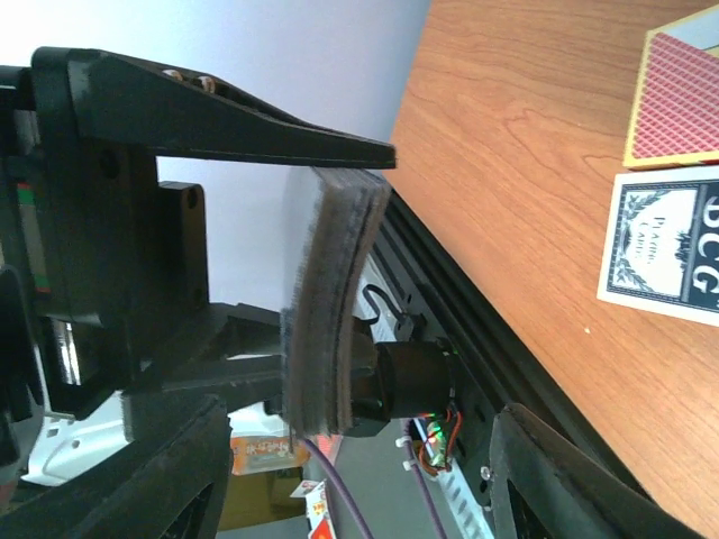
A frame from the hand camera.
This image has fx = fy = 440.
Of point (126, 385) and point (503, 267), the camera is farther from point (503, 267).
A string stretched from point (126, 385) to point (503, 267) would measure 26cm.
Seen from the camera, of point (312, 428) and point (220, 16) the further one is point (220, 16).
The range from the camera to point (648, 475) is 21cm.
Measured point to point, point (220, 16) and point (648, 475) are 51cm apart.
